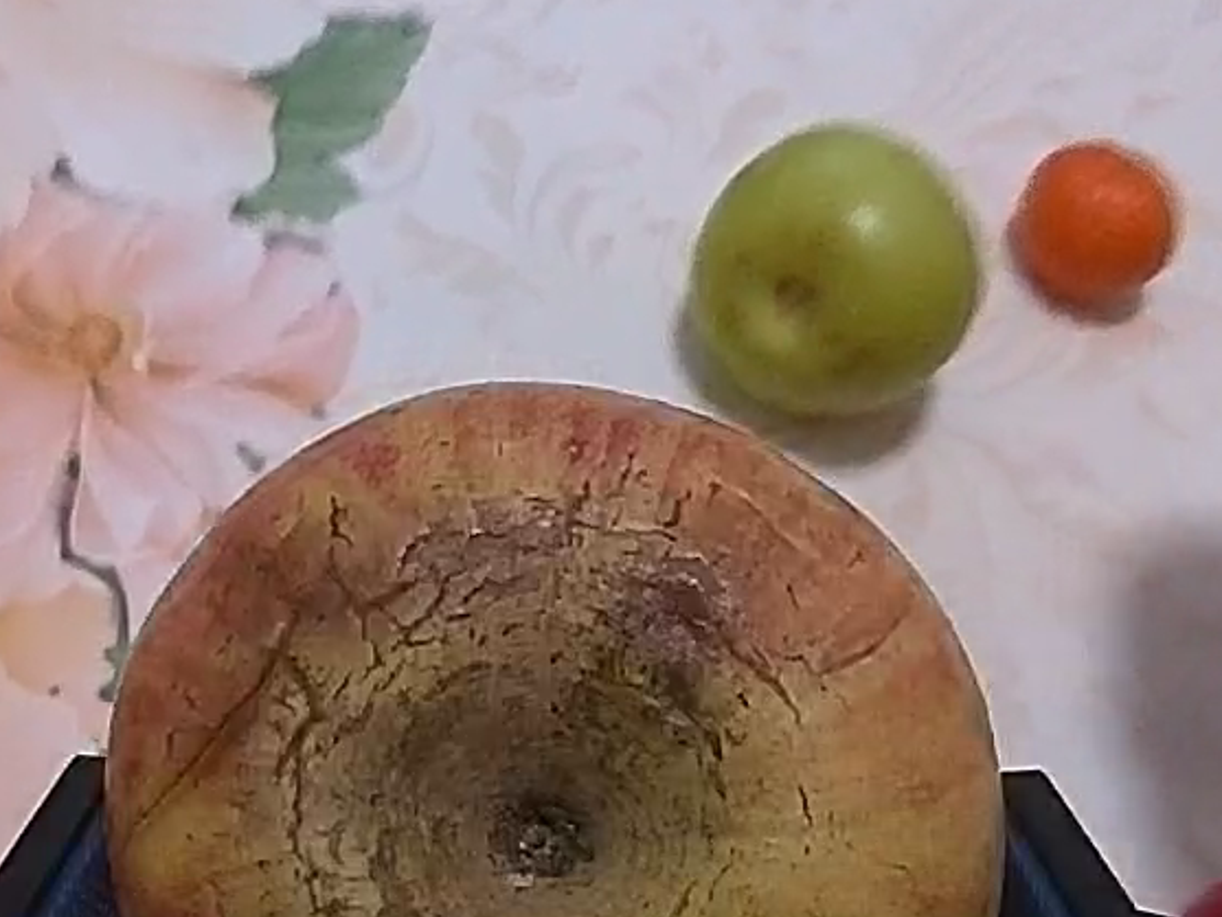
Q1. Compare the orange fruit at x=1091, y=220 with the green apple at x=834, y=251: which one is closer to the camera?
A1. the green apple

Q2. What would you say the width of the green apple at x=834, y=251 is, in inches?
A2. approx. 2.1 in

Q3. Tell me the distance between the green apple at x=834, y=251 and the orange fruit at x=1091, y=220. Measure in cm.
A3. approx. 7.9 cm

